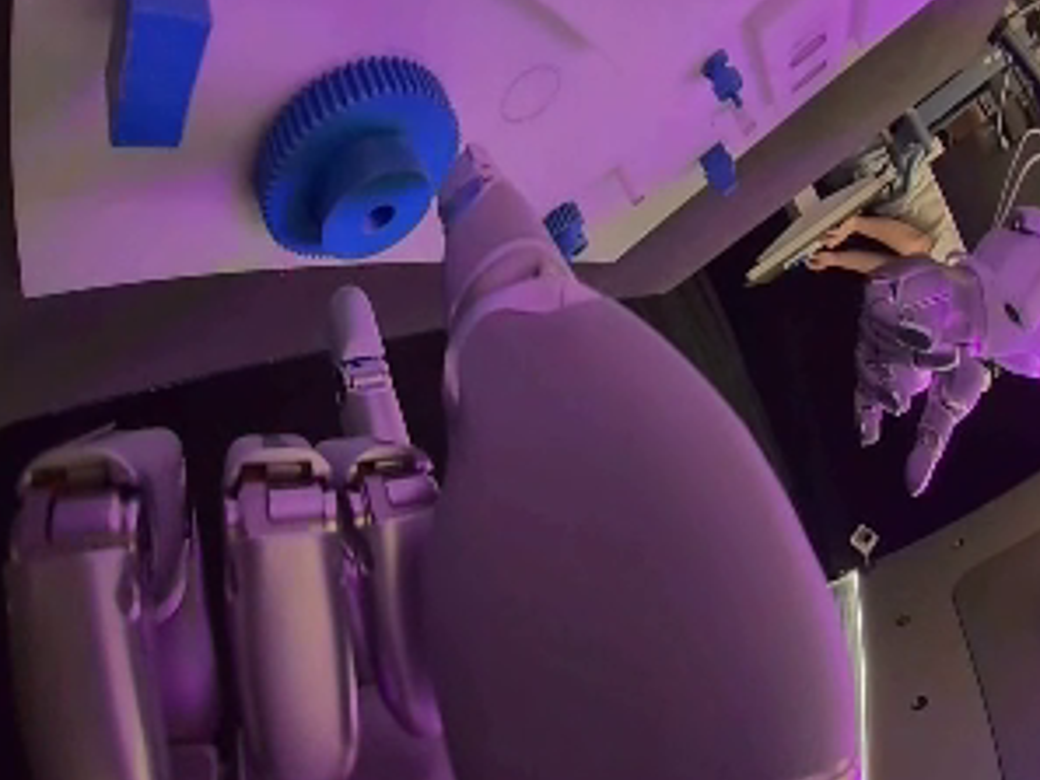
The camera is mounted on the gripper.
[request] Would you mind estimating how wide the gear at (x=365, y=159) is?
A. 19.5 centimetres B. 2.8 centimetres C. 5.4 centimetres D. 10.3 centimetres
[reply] C.
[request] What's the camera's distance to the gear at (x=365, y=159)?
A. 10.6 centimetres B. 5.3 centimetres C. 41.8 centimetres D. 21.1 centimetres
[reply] A.
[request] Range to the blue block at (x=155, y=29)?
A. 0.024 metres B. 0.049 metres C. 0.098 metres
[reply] B.
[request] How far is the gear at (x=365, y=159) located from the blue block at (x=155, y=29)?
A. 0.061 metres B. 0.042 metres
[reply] A.
